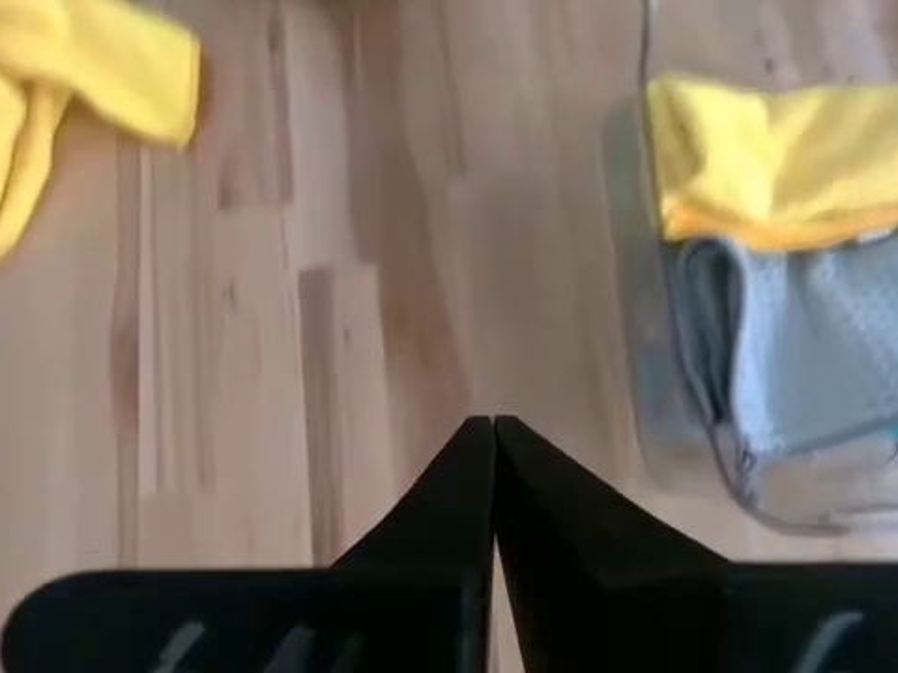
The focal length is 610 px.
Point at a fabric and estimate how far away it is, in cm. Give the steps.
Location: (850, 343)
Endpoints: (839, 248), (869, 433)
Size in pixels = sqrt((869 - 839)**2 + (433 - 248)**2) = 187 px
Actual size ~ 8.7 cm
Distance from the camera = focal length * actual size / size in pixels = 610 * 8.7 / 187 = 28.4 cm
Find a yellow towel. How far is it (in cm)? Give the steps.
Location: (805, 169)
Endpoints: (816, 247), (821, 88)
Size in pixels = sqrt((821 - 816)**2 + (247 - 88)**2) = 159 px
Actual size ~ 7.8 cm
Distance from the camera = focal length * actual size / size in pixels = 610 * 7.8 / 159 = 29.9 cm
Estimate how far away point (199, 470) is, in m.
0.31
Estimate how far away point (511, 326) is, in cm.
32.9
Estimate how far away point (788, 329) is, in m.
0.28
